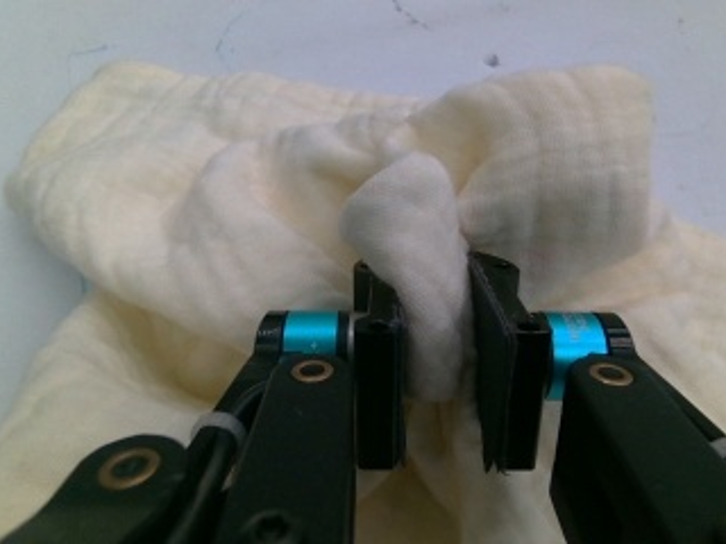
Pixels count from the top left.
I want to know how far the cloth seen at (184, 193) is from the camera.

12.9 cm

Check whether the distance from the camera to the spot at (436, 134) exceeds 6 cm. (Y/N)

Y

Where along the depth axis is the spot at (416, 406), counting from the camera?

9.5 cm

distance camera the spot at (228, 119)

15.0 cm

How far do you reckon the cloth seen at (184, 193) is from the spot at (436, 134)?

6.7 cm

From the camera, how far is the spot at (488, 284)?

9.0 cm

